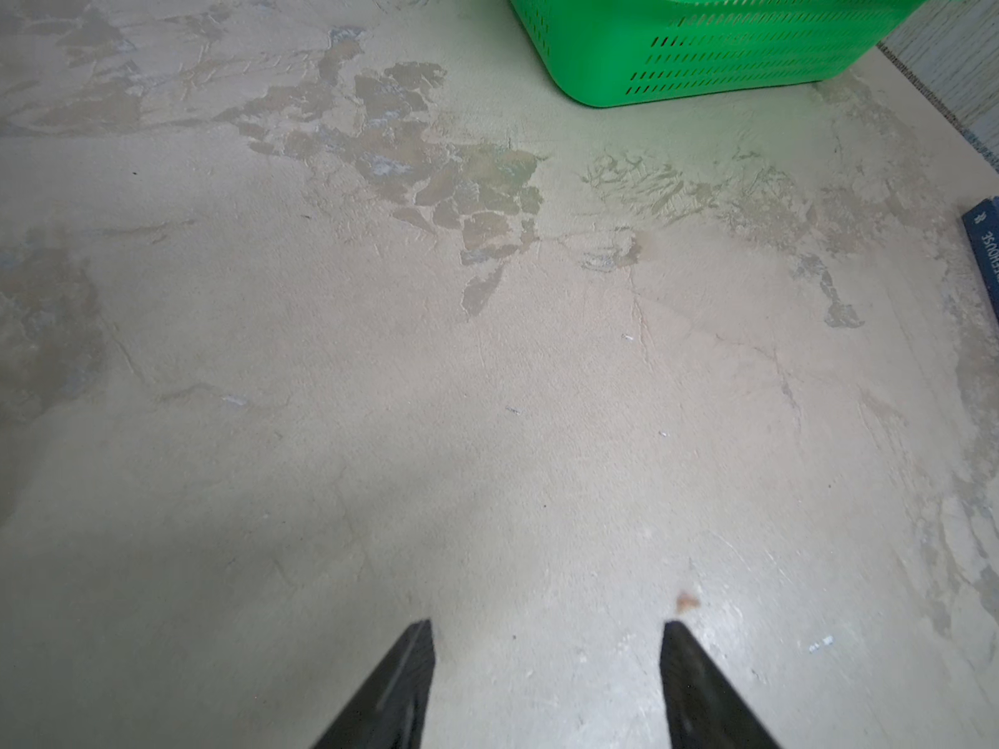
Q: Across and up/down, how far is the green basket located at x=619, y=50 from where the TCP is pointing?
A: 0.046 m right and 0.130 m up, roughly.
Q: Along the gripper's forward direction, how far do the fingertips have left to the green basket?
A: Estimated 0.238 m.
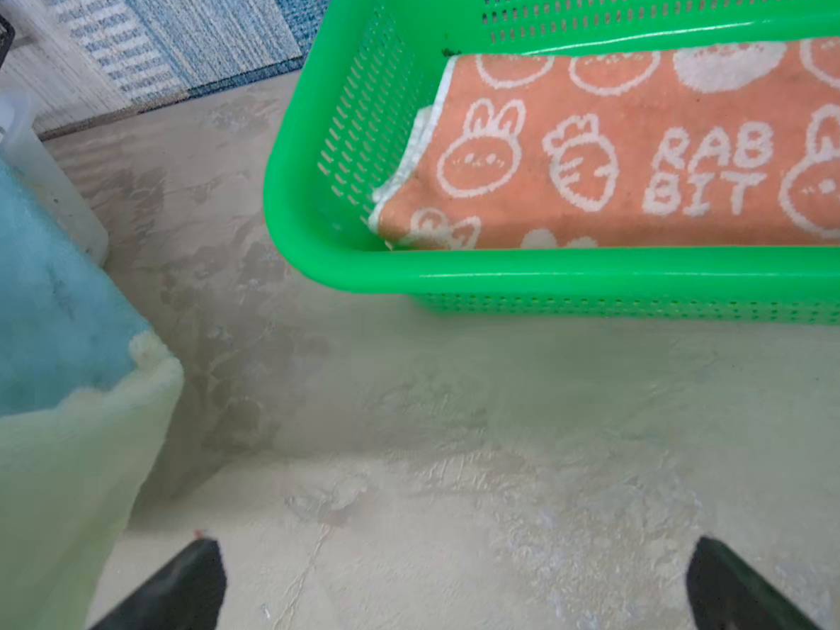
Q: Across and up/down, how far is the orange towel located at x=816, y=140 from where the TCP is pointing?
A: 0.169 m right and 0.050 m up, roughly.
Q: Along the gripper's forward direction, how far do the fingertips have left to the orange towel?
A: Estimated 0.165 m.
